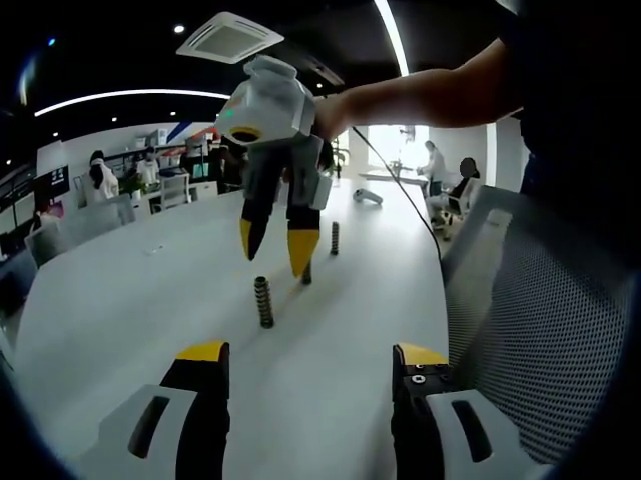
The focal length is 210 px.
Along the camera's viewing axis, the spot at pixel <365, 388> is 14.1 cm out.
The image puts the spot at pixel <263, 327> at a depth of 21.1 cm.
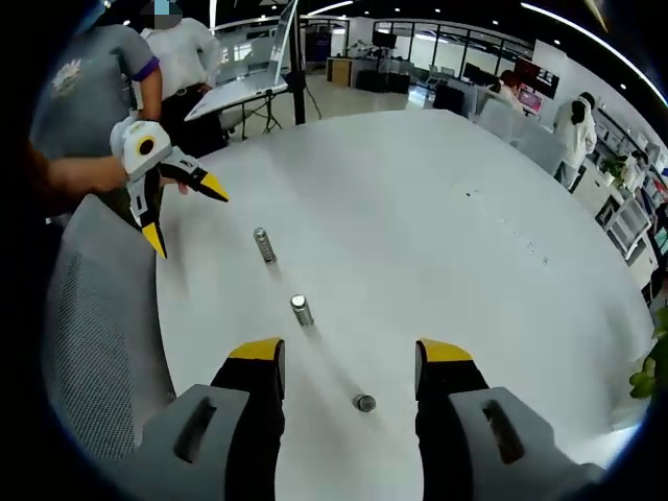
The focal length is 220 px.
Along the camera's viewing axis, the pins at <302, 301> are 19.3 cm out.
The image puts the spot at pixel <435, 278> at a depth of 27.4 cm.
